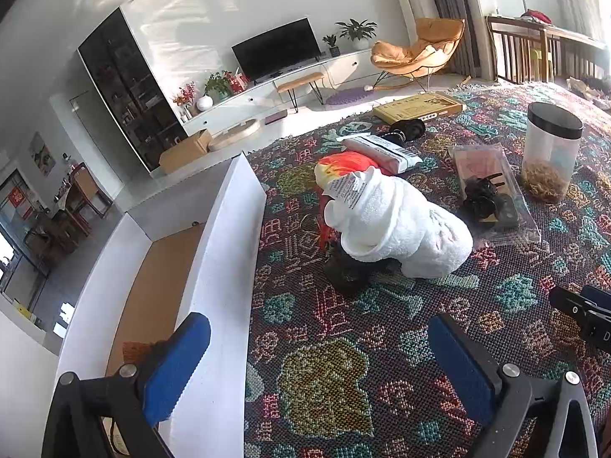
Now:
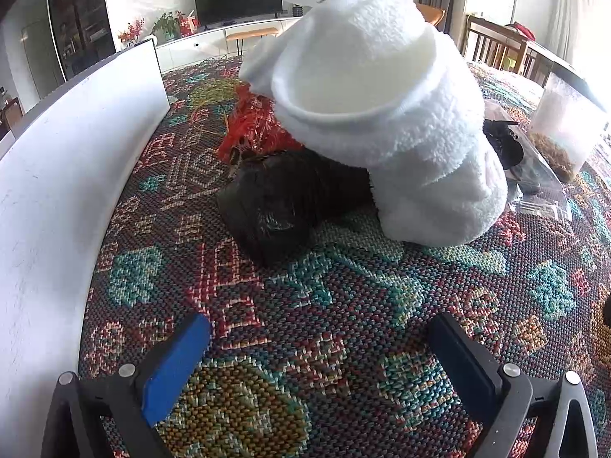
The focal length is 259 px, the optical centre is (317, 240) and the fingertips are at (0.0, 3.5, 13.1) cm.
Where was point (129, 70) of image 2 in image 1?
[239, 184]
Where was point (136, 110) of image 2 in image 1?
[250, 207]
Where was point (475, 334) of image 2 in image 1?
[453, 322]
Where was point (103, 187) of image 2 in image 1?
[247, 262]
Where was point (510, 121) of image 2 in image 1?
[495, 174]
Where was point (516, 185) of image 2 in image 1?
[494, 226]
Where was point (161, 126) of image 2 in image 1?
[266, 212]
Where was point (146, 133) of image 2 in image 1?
[259, 220]
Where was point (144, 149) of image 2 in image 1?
[261, 231]
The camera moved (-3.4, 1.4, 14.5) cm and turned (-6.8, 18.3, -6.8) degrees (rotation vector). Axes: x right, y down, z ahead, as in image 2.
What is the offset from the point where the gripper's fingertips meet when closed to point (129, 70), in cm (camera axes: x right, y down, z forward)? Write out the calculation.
Same point in image 1: (239, 184)
Lens distortion: too large to triangulate
Depth by eye ≈ 14.8 cm
Right of the camera ≈ -17.0 cm
Down from the camera ≈ -15.4 cm
Offset = (right, down, depth) - fingertips = (-17.0, -15.4, 14.8) - (0.0, 3.5, 13.1) = (-17.0, -18.9, 1.7) cm
Is that point where the fingertips would close? no
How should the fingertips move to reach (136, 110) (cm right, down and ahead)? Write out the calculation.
Same point in image 1: (250, 207)
Lens distortion: too large to triangulate
Depth by eye ≈ 17.7 cm
Right of the camera ≈ -17.1 cm
Down from the camera ≈ -12.2 cm
Offset = (right, down, depth) - fingertips = (-17.1, -12.2, 17.7) - (0.0, 3.5, 13.1) = (-17.1, -15.7, 4.6) cm
Is that point where the fingertips would close? no
